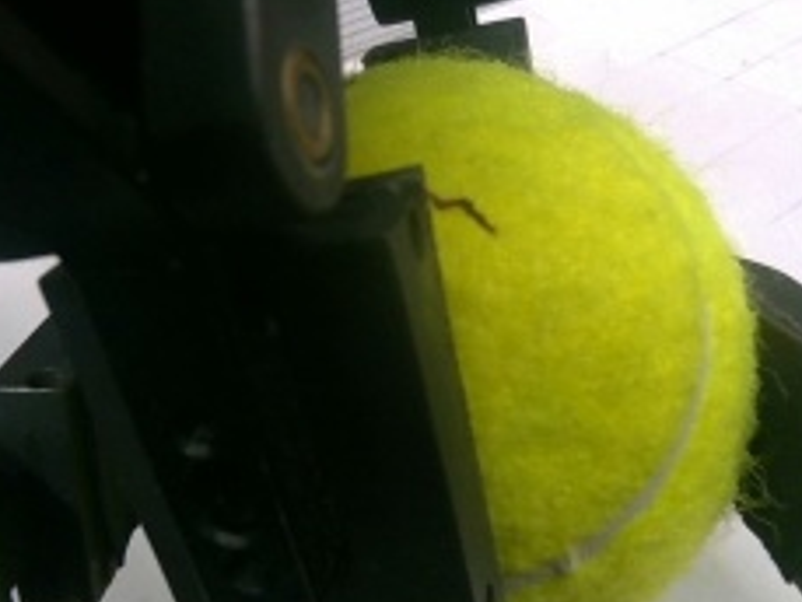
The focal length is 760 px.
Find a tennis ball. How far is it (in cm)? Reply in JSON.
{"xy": [600, 320], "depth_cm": 5.7}
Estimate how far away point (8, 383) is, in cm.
7.9
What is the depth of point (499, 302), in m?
0.057
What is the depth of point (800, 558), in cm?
8.2
